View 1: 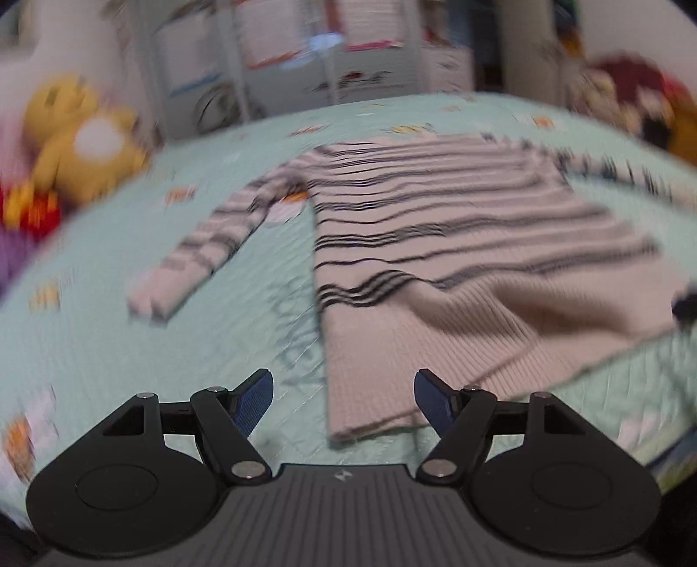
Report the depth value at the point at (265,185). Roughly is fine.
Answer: 18 in
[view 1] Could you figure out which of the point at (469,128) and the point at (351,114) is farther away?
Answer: The point at (351,114)
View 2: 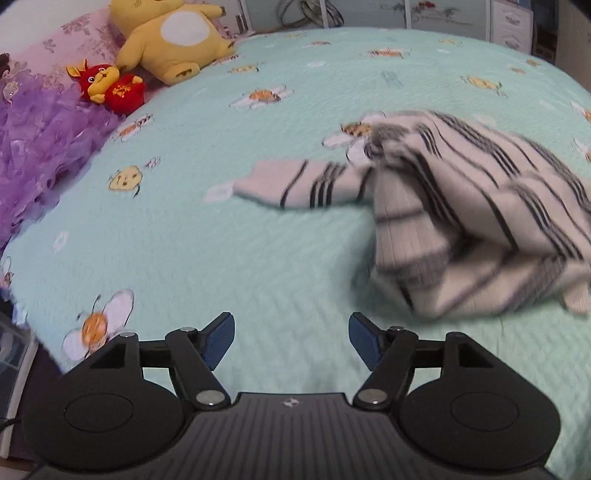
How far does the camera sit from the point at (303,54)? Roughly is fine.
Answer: 29 in
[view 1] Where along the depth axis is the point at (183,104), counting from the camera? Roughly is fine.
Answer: 75 in
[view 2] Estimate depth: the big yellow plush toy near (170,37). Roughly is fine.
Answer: 29 in
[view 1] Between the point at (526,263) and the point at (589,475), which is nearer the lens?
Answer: The point at (589,475)
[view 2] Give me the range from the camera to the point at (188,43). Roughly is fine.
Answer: 31 in
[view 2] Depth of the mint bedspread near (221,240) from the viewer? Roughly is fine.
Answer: 12 in
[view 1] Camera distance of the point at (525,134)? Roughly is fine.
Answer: 26 in
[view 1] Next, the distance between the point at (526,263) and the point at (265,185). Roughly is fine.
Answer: 15 in
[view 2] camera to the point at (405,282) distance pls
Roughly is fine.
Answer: 7 in
